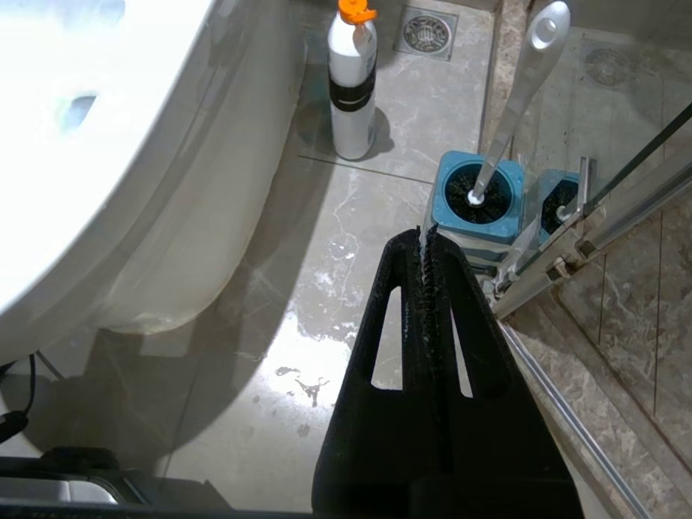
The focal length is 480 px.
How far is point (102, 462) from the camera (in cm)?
57.2
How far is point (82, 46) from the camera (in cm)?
48.6
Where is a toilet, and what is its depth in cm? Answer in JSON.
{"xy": [91, 113], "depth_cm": 31.2}
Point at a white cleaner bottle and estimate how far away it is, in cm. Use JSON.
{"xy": [352, 34], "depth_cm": 53.5}
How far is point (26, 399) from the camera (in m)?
0.648
